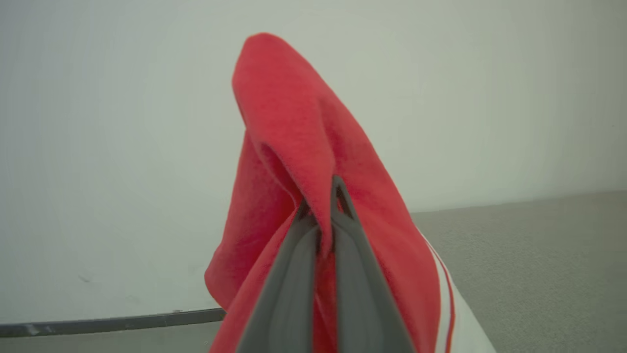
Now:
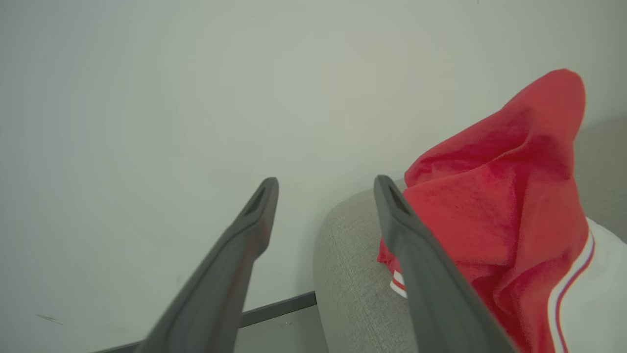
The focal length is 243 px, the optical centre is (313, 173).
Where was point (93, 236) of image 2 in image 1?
[143, 224]
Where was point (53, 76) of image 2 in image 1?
[155, 116]
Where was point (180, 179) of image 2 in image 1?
[215, 193]
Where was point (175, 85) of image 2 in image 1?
[229, 133]
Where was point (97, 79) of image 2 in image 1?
[182, 122]
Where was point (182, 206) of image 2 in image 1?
[212, 212]
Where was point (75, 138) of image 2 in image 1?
[155, 155]
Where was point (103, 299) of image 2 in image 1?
[132, 275]
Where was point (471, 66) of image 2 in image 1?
[432, 146]
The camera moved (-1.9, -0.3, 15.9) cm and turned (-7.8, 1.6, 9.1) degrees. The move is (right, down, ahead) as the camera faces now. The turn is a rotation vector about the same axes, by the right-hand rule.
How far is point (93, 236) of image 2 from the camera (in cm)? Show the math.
In image 1: (143, 224)
Lens distortion: too large to triangulate
Estimated depth ≈ 39.5 cm
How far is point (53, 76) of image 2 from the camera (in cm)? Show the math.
In image 1: (155, 116)
Lens distortion: too large to triangulate
Estimated depth ≈ 27.7 cm
